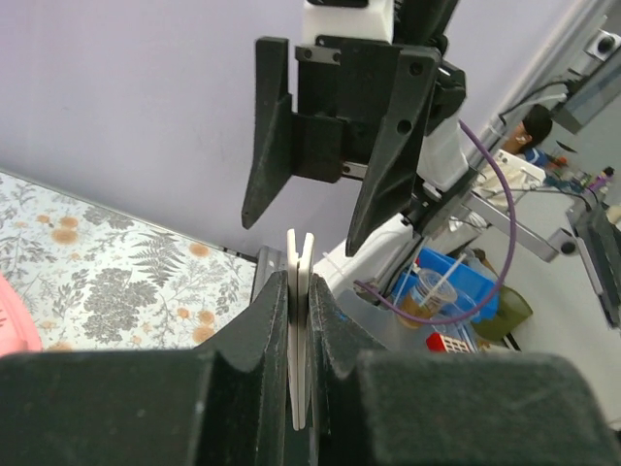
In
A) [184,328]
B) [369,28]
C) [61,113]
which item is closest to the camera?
[369,28]

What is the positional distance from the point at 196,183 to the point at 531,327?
8.052ft

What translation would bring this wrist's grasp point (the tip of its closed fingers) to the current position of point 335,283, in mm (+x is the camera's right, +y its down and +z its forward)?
(48, 50, 403)

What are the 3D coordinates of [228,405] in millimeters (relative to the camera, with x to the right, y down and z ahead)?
(-9, 21, 48)

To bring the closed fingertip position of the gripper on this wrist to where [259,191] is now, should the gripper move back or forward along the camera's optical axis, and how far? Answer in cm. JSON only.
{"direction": "forward", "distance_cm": 9.3}

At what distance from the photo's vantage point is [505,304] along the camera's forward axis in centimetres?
245.8

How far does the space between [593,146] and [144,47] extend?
319.2cm

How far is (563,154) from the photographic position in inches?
113.57

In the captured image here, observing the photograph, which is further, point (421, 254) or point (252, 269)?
point (421, 254)

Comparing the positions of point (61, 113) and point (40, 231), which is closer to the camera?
point (40, 231)

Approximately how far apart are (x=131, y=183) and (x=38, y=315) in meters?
0.334

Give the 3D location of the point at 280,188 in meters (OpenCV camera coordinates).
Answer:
(-0.016, -0.034, 0.275)

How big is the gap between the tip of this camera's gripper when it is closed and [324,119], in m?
0.153

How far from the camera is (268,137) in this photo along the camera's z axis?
0.792 feet

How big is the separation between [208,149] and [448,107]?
0.511m

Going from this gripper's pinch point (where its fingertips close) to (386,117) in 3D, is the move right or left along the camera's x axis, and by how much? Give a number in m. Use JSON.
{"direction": "right", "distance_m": 0.050}

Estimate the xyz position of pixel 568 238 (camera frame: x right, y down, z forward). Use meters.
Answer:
(0.489, 0.003, 0.694)

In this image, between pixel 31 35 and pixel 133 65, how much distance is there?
167 millimetres

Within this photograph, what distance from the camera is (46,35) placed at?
631 mm

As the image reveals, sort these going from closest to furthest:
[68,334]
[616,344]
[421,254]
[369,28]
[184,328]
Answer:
1. [369,28]
2. [68,334]
3. [184,328]
4. [421,254]
5. [616,344]

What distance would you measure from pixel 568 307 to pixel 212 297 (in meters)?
2.350

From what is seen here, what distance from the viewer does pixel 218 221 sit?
32.62 inches

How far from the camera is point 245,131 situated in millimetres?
721

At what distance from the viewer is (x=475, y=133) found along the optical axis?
28.53 inches

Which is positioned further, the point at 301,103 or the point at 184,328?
the point at 184,328

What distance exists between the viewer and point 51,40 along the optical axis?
635mm

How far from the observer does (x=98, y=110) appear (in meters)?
0.698
